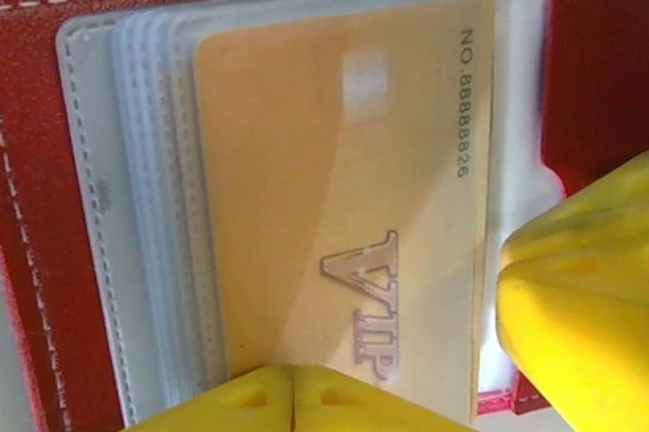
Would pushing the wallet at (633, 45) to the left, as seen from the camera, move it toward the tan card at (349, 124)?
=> Yes
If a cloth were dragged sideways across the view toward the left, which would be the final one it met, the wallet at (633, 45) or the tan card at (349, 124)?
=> The tan card
